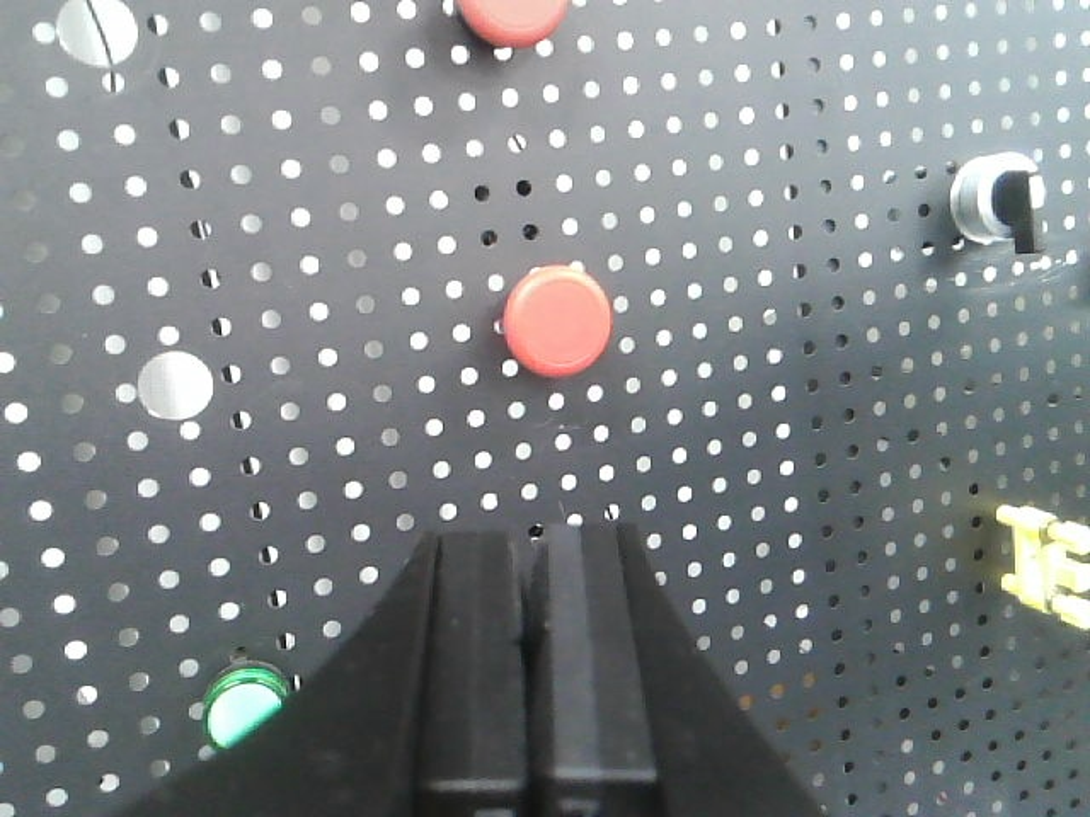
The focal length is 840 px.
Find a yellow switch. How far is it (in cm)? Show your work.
Pixel: (1043, 555)
Endpoints: (1042, 511), (1042, 611)
Span in pixels = 611 - 511 = 100 px
Physical span ≈ 4.3 cm
Distance from the camera = focal length × physical span / span in pixels = 840 × 4.3 / 100 = 36.1 cm
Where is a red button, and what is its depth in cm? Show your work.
Pixel: (559, 322)
Endpoints: (517, 360), (597, 281)
Span in pixels = √((597 - 517)² + (360 - 281)²) = 112 px
Physical span ≈ 3.8 cm
Distance from the camera = focal length × physical span / span in pixels = 840 × 3.8 / 112 = 28.5 cm
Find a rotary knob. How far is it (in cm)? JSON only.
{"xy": [995, 196], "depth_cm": 34.2}
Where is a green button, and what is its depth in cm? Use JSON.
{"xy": [244, 705], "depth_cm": 27.6}
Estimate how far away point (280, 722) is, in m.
0.071
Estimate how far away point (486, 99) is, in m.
0.291
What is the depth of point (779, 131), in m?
0.327
